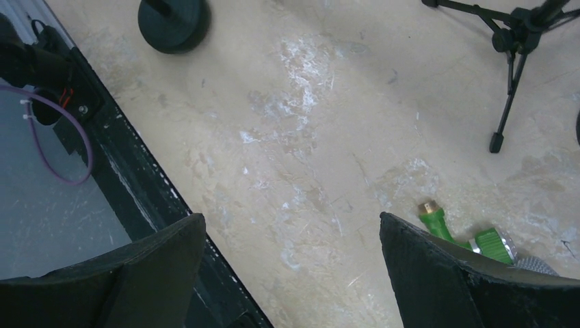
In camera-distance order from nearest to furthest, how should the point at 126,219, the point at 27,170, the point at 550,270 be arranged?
the point at 550,270 → the point at 126,219 → the point at 27,170

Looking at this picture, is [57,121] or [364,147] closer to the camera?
[364,147]

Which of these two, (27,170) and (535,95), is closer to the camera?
(535,95)

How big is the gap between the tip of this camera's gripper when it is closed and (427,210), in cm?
24.1

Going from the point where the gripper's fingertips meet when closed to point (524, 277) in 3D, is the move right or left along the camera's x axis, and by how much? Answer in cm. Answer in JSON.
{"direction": "right", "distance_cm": 5.5}

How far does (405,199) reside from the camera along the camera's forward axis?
35.8 centimetres

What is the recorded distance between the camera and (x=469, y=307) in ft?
0.235

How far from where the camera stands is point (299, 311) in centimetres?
39.6

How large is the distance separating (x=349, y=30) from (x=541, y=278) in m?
0.375

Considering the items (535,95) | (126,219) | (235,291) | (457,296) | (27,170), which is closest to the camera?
(457,296)

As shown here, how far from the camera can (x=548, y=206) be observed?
0.315m

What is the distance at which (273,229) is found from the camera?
0.409m

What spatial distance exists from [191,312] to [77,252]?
243 millimetres

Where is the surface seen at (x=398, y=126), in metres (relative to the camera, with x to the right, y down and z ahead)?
(0.126, -0.051, 0.362)

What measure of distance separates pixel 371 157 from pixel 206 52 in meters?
0.289

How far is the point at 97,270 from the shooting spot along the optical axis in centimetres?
7.2

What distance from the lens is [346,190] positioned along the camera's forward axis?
38.0 centimetres

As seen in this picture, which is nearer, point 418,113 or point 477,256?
point 477,256

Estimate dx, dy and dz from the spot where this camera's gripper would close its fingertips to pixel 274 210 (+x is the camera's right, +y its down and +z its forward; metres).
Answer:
(-0.027, 0.033, 0.260)

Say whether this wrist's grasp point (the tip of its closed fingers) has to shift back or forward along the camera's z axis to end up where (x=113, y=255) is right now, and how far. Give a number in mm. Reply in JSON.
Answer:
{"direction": "back", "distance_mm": 59}

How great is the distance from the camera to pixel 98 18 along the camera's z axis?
1.681 ft

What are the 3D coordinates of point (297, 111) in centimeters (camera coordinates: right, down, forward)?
(0.3, -7.7, 40.1)

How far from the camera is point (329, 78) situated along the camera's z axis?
1.276ft

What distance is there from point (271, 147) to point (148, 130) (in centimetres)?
21.5

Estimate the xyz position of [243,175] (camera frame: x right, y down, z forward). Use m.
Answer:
(-0.074, 0.011, 0.424)

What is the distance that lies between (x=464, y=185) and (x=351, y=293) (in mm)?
189
